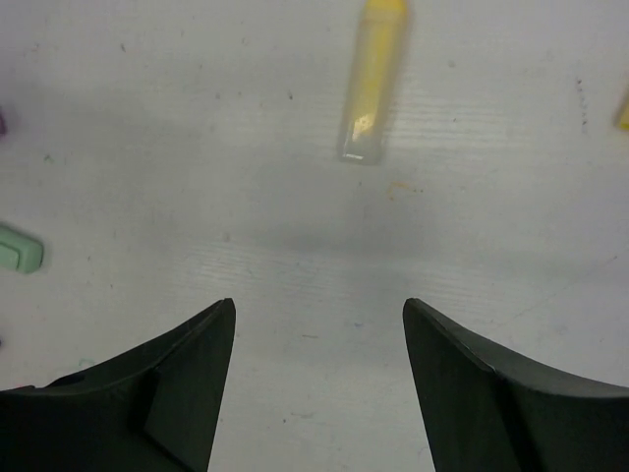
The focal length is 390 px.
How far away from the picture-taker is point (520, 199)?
214 millimetres

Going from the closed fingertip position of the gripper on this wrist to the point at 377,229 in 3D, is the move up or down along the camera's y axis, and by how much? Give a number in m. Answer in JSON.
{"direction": "up", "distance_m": 0.025}

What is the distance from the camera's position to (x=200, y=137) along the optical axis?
0.764ft

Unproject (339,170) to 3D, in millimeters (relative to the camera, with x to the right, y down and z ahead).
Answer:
(10, -42, 225)

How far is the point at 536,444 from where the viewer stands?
0.184 ft

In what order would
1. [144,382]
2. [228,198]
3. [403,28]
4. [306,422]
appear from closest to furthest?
[144,382] → [403,28] → [228,198] → [306,422]

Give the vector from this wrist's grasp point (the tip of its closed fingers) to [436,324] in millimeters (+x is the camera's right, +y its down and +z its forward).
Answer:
(34, 5, -39)

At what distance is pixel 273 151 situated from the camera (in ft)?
0.749

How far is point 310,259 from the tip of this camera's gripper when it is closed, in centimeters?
9.0

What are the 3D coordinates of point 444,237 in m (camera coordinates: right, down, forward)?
(0.071, -0.003, 0.224)

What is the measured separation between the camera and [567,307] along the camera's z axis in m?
0.222

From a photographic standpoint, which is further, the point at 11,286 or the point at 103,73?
the point at 11,286

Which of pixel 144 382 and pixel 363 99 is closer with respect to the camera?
pixel 144 382

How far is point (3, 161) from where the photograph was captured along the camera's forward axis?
256mm

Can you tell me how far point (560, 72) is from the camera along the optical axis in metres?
0.199

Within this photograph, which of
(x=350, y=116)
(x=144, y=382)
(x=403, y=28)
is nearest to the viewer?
(x=144, y=382)

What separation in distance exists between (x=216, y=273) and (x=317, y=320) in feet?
0.235

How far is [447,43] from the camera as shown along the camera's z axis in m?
0.204

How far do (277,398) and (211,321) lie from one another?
0.166 m

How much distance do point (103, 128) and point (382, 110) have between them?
173mm

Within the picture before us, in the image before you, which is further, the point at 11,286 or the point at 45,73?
the point at 11,286

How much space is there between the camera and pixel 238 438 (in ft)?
0.896

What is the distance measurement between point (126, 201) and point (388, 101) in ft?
0.574

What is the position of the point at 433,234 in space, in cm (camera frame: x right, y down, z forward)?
(6.5, -0.4, 22.5)

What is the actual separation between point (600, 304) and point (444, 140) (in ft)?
0.426

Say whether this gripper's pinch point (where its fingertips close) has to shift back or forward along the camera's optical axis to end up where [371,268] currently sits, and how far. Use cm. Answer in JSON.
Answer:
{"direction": "forward", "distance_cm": 8.5}

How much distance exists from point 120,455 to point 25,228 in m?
0.266
